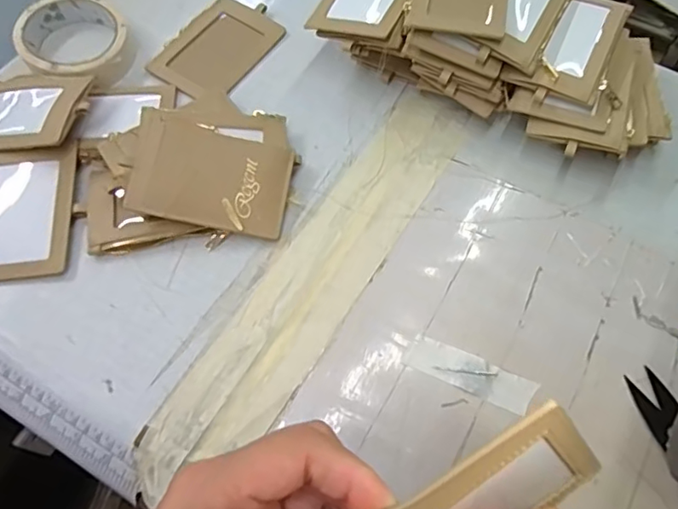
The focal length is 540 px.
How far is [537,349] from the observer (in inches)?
14.49

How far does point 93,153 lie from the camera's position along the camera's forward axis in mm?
438

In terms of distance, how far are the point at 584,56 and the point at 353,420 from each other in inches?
12.53

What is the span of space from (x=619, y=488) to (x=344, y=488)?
0.752 feet

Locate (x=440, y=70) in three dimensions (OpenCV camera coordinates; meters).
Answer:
(0.079, -0.143, 0.410)

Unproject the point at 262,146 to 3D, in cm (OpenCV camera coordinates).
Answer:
(-5.8, -8.5, 42.1)

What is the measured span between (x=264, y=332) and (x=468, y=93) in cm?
24.4

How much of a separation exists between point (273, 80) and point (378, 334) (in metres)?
0.25

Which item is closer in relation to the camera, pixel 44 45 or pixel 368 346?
pixel 368 346

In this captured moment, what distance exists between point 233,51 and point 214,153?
0.439 feet

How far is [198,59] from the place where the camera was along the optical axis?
1.578 feet

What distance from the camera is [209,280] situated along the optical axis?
0.40 m

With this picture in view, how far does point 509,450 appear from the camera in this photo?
0.19 metres

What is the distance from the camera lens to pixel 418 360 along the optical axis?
0.37 m

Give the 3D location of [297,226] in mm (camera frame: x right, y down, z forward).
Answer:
(-31, -22, 415)

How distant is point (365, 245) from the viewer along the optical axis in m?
0.41

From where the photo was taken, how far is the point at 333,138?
17.72 inches

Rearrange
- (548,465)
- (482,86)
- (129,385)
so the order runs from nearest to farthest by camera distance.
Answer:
(548,465) < (129,385) < (482,86)

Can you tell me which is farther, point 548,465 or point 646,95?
point 646,95

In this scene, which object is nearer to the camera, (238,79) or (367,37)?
(367,37)

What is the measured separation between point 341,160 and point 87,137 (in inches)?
7.97

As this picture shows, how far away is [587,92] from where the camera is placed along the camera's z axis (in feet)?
1.28

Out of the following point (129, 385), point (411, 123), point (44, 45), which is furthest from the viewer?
point (44, 45)
